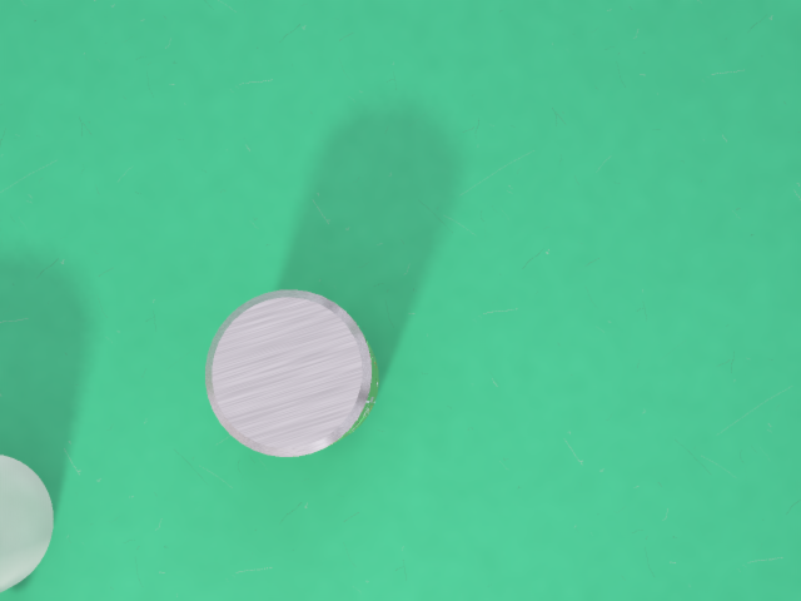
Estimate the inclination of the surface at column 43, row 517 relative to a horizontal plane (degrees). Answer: 88
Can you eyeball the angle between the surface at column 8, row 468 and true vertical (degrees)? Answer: 2
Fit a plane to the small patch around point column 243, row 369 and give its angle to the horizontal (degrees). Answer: 0
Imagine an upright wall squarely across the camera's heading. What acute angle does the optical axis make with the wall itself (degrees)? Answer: 8
